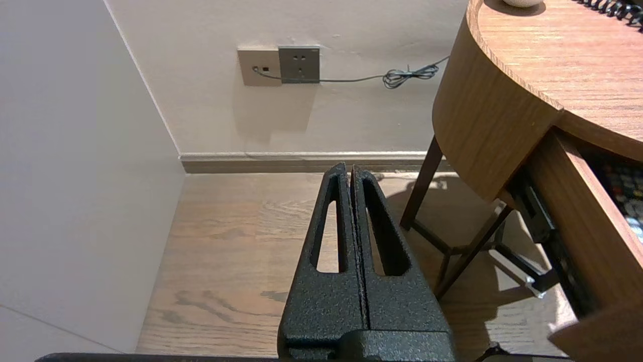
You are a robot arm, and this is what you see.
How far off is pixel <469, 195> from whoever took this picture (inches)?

34.5

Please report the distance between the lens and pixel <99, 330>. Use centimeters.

52.2

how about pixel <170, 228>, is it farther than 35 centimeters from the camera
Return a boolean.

true

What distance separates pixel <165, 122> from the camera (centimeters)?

76.3

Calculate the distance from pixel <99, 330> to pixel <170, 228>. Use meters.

0.293

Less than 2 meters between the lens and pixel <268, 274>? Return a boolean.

true

